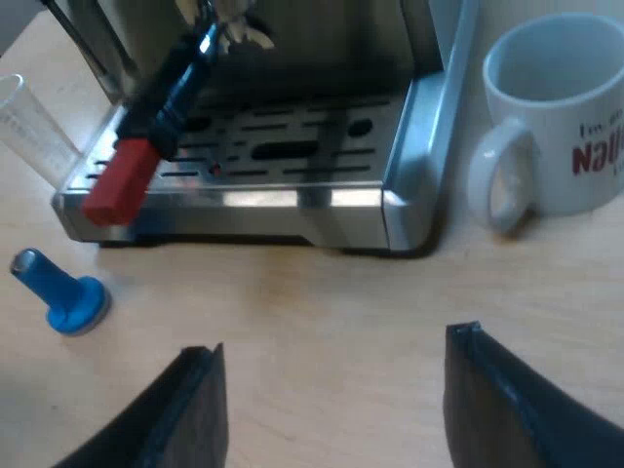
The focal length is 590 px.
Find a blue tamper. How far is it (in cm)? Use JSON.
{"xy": [79, 301], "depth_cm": 47.5}
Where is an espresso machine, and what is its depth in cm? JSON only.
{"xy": [315, 138], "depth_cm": 43.6}
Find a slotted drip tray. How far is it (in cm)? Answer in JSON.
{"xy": [289, 141], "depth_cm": 44.5}
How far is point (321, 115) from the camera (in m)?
0.452
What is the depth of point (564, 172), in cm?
36.1
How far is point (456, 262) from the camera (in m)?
0.401
